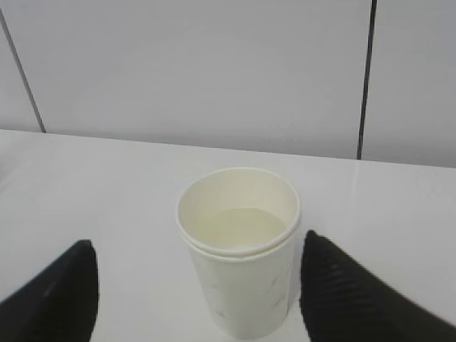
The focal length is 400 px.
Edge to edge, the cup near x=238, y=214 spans 6.0 centimeters.
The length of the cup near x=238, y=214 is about 10.6 centimeters.
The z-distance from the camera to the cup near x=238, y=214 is 27.3 centimeters.
